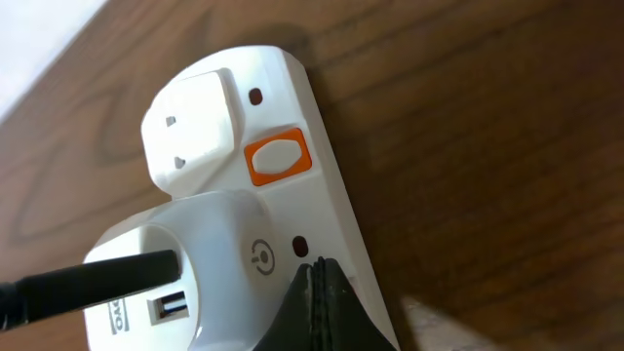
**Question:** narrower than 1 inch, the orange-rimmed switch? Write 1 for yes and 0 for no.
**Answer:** 1

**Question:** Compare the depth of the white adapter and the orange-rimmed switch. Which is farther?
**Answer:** The orange-rimmed switch

